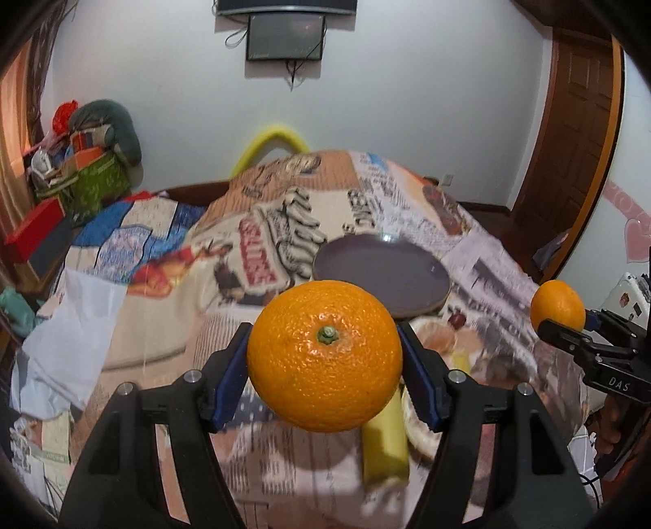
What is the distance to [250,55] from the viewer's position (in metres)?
0.908

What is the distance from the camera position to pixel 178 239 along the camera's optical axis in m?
0.719

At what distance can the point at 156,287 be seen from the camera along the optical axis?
0.295 meters

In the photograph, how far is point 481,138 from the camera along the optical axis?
4.885ft

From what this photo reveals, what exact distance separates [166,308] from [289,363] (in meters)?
0.285

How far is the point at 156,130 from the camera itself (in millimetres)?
1085

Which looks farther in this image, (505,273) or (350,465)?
(505,273)

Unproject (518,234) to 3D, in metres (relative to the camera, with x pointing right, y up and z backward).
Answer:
(1.695, 0.244, -1.730)

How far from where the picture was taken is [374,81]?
1.169 m

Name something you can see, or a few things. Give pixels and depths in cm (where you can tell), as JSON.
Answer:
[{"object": "pale yellow-green fruit", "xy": [385, 441], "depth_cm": 15.5}, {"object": "dark screen", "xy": [285, 38]}, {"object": "dark red grape", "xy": [456, 320], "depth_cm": 28.0}, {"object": "large orange", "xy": [324, 356], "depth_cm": 8.0}]

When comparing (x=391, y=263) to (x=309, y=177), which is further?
(x=309, y=177)

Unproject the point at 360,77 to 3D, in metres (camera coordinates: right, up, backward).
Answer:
(0.197, 1.066, -1.146)

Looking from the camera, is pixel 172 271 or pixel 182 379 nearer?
pixel 182 379

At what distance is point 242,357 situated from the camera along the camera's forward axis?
90mm

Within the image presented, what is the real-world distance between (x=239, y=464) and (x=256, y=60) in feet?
4.866

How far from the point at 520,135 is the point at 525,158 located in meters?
0.225

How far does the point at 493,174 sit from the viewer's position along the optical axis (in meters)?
1.727

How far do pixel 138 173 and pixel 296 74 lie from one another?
1.159 meters
